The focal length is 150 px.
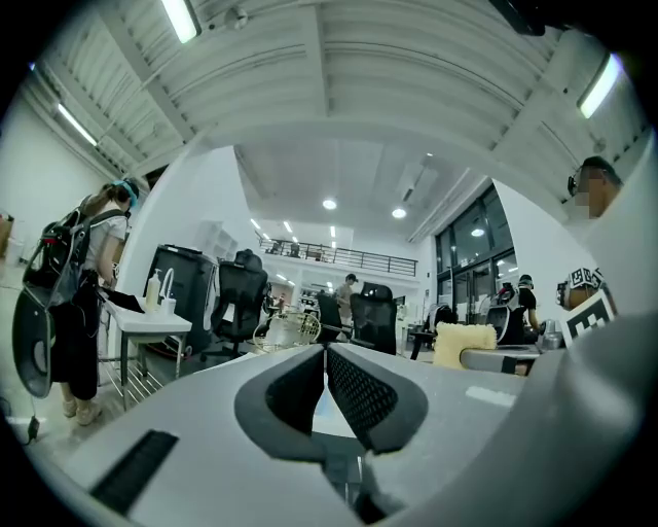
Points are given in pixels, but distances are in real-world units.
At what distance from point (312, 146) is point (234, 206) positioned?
245.0cm

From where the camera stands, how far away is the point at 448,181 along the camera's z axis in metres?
3.145

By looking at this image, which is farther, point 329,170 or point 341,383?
point 329,170

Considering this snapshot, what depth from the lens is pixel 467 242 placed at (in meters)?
3.263

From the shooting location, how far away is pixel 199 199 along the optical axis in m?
1.847

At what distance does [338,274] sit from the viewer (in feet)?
16.568

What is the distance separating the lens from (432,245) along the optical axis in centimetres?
448.1

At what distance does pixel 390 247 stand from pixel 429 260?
142.1 cm

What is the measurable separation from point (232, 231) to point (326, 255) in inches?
125.22

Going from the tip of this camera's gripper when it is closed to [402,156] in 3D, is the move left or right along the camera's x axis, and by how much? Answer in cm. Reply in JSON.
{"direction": "right", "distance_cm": 188.6}

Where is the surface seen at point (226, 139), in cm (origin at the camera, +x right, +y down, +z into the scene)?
(-104.1, -134.0, 120.5)

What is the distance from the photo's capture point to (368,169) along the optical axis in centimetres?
370.7

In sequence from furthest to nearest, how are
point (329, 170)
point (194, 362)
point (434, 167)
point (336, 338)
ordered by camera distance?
point (329, 170) > point (434, 167) > point (336, 338) > point (194, 362)

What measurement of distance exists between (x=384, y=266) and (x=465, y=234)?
8.875ft

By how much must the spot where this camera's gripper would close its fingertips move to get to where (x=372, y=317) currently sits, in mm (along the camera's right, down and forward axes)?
(407, 399, 1178)

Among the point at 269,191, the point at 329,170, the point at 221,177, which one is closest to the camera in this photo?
the point at 221,177

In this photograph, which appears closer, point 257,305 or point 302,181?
point 257,305

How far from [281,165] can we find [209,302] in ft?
13.936

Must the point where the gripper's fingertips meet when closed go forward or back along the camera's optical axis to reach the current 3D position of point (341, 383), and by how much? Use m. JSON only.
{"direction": "back", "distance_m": 0.026}

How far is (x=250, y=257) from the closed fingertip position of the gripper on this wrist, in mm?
1376

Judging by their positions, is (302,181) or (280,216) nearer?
(302,181)

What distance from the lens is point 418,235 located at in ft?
15.790

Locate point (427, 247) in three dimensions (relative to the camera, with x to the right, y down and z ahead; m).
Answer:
(3.406, -0.613, 4.626)

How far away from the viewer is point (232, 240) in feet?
9.350

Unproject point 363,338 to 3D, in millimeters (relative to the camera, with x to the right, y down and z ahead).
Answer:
(312, 590, 1181)

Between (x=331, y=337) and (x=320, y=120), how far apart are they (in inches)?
82.82

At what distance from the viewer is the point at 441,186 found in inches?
132.59
